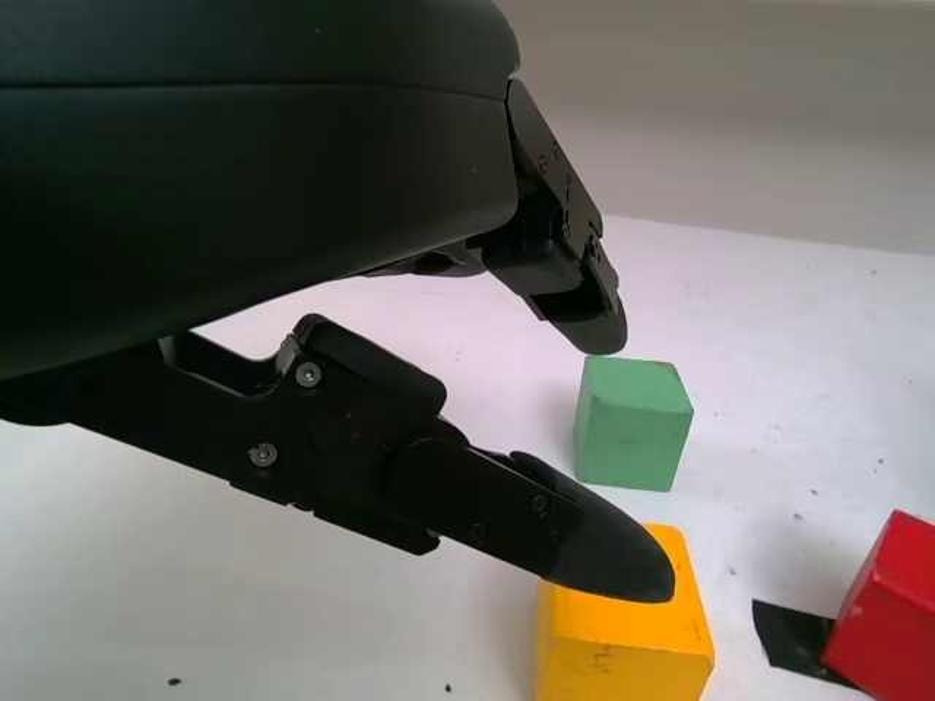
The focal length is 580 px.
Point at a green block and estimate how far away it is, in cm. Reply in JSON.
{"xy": [634, 415], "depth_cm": 25.4}
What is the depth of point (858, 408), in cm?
34.4
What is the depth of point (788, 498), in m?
0.273
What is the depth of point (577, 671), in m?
0.159
